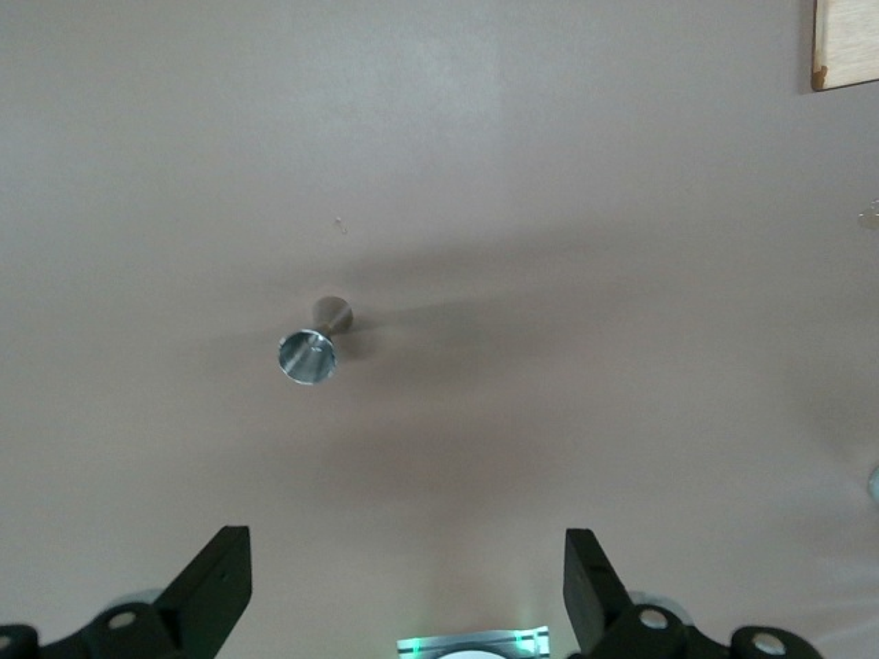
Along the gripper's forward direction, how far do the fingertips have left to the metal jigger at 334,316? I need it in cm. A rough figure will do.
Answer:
38 centimeters
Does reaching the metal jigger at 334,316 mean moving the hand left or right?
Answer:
Left
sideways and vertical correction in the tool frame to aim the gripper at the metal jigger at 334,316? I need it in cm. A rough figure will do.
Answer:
Left by 10 centimeters / up by 5 centimeters
